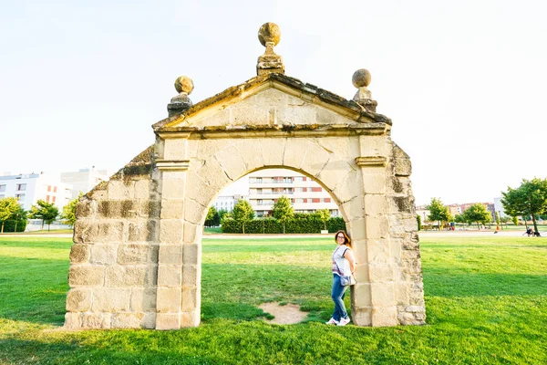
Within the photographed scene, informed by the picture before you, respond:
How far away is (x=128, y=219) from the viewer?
4.50m

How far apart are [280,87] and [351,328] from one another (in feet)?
12.5

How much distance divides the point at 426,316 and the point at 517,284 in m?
3.83

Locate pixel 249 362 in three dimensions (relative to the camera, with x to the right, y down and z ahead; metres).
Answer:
(-0.26, 1.97, 3.20)

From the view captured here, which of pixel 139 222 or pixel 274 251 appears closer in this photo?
pixel 139 222

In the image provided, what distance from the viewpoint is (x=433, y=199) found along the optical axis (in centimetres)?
4041

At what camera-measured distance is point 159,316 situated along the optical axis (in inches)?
165

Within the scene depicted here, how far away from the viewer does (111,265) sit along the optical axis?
4406mm

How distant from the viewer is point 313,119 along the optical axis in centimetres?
477

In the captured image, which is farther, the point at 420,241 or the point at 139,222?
the point at 420,241

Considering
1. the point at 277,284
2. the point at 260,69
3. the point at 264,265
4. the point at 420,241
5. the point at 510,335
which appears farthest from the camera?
the point at 420,241

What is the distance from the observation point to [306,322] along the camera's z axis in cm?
443

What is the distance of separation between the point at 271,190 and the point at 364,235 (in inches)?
1938

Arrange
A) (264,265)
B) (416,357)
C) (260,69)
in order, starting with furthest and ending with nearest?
(264,265) > (260,69) > (416,357)

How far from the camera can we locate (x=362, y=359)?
3234 millimetres

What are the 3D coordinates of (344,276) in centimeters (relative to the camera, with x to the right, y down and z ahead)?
(103, 138, 427)

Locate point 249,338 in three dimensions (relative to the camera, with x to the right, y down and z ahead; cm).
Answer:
(-31, 200, 376)

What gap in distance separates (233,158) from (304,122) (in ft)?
4.18

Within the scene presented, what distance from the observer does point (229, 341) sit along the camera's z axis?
3.68m

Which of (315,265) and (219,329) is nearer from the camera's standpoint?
(219,329)

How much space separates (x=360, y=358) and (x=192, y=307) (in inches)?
93.1

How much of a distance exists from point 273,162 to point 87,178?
6984cm

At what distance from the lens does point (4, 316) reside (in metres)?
4.69
